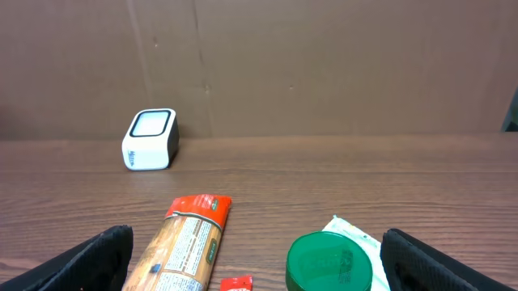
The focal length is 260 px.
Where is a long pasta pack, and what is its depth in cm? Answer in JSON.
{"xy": [173, 269], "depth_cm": 26.0}
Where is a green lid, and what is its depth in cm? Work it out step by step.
Position in the image: (328, 262)
Opposite edges: (286, 261), (369, 261)
Size in pixels = 369 - 286 = 83 px
Physical size ≈ 6.2 cm
Depth = focal length × physical size / size in pixels = 260 × 6.2 / 83 = 19.4 cm
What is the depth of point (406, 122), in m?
0.597
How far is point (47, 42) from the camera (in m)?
0.605
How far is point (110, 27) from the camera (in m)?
0.572
